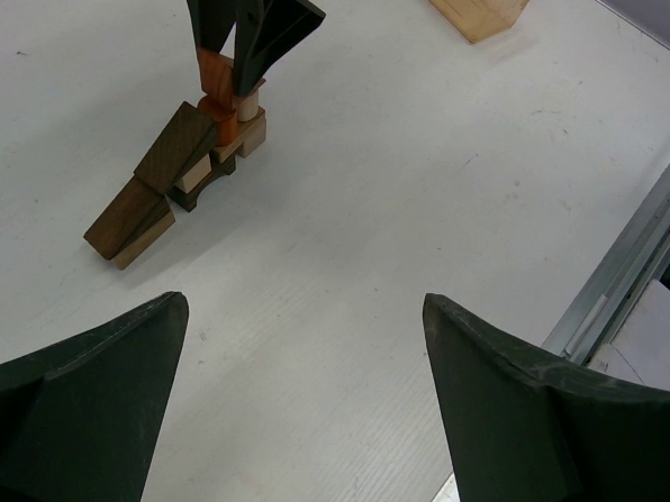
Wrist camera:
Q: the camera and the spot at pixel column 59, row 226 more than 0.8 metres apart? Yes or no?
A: no
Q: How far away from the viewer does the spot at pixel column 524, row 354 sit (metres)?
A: 0.092 metres, roughly.
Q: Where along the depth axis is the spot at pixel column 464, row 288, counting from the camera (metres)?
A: I'd estimate 0.389 metres.
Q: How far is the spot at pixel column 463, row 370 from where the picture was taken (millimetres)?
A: It's 108 millimetres away.
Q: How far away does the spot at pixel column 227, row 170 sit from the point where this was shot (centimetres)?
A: Approximately 38.6 centimetres.
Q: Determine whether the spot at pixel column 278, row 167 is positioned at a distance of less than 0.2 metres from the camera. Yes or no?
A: no
